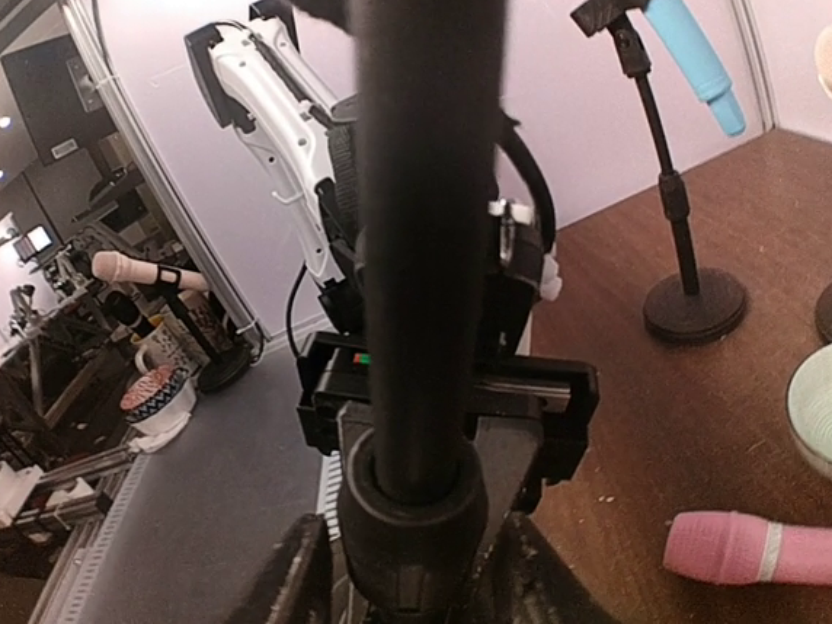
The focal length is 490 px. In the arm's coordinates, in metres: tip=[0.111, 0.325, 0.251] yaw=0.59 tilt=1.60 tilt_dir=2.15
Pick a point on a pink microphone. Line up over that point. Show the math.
Pink microphone: pixel (714, 547)
Where the gripper would land: below the image
Offset right in the image ≈ 0.099 m
Offset up in the image ≈ 0.071 m
Image right, in the arm's axes = (cos(yaw), sin(yaw)) = (cos(0.59), sin(0.59)) = (0.831, 0.556)
Image up, in the arm's axes = (-sin(yaw), cos(yaw)) = (-0.556, 0.831)
Move = offset right × image right + offset up × image up = 0.099 × (0.831, 0.556) + 0.071 × (-0.556, 0.831) = (0.043, 0.114) m
Target = tip + move = (0.111, 0.325) + (0.043, 0.114) = (0.154, 0.439) m
Length of the move = √(0.043² + 0.114²) = 0.122 m
Lined up already (within 0.02 m)? 0.122 ≥ 0.02, so no
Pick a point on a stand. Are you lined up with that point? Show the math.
Stand: pixel (696, 304)
Where the gripper would land: below the image
Offset right in the image ≈ 0.210 m
Offset up in the image ≈ 0.314 m
Image right, in the arm's axes = (cos(yaw), sin(yaw)) = (cos(0.59), sin(0.59)) = (0.831, 0.556)
Image up, in the arm's axes = (-sin(yaw), cos(yaw)) = (-0.556, 0.831)
Move = offset right × image right + offset up × image up = 0.210 × (0.831, 0.556) + 0.314 × (-0.556, 0.831) = (0.000, 0.378) m
Target = tip + move = (0.111, 0.325) + (0.000, 0.378) = (0.111, 0.703) m
Length of the move = √(0.000² + 0.378²) = 0.378 m
Lined up (within 0.02 m)? 0.378 ≥ 0.02, so no
